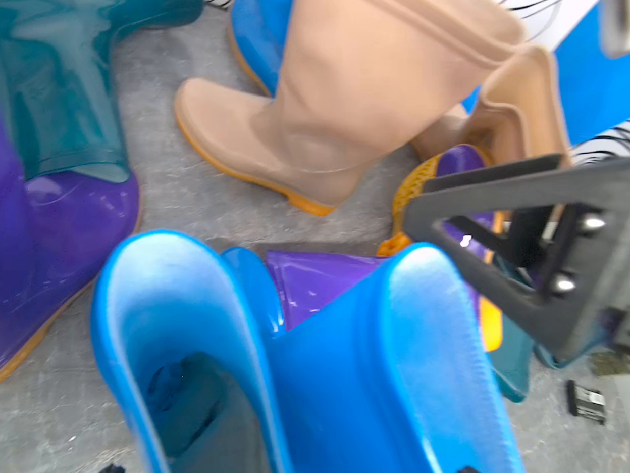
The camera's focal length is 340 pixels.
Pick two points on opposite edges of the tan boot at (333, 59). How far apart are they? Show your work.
Real size ≈ 14.8 cm
Endpoints: (291, 12), (408, 141)
Size in pixels = sqrt((408 - 291)^2 + (141 - 12)^2) = 174 px
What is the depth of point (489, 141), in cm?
38.7
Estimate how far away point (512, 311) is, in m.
0.133
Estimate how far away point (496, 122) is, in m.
0.358
